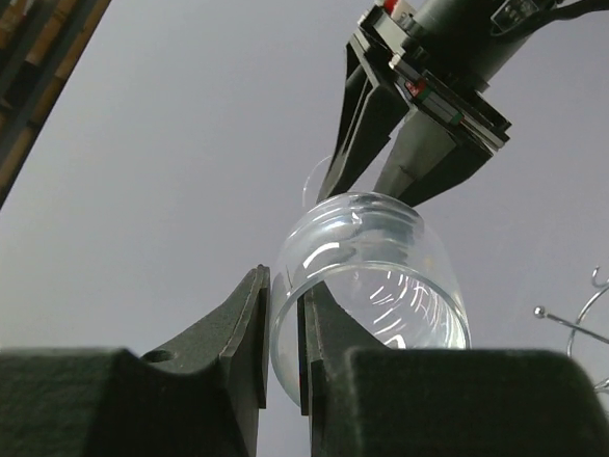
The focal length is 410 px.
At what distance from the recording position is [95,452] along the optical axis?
0.032 meters

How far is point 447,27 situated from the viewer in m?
0.205

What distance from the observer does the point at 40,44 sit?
2.979m

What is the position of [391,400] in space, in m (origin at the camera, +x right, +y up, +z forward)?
(0.007, -0.013, 0.031)

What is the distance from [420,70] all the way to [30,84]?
362.5 cm

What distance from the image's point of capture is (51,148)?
0.678 m

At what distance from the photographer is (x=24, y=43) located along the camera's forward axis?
2.918 meters

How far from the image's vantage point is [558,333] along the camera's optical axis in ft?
2.016

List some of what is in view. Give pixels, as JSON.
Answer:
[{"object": "bowl", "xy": [374, 275]}]

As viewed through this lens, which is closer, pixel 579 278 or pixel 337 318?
pixel 337 318

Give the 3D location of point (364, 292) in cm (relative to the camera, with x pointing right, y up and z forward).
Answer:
(2.5, -2.7, 17.1)

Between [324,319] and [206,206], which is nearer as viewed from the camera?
[324,319]

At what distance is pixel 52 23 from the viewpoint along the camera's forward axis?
299.8 centimetres

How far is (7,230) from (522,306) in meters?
0.840

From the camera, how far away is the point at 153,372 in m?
0.042

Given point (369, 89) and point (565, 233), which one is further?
point (565, 233)

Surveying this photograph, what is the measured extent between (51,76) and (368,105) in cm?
354.2
